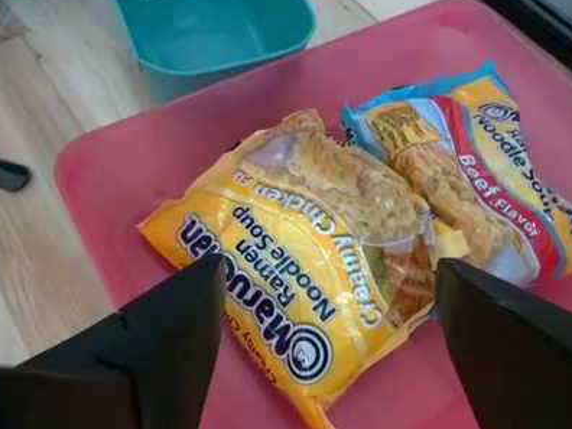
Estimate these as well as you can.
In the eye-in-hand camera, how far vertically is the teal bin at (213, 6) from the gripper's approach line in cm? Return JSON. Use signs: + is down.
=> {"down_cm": -6.5}
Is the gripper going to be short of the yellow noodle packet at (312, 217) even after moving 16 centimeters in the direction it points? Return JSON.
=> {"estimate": false}
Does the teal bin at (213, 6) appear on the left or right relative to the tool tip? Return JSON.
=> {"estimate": "left"}
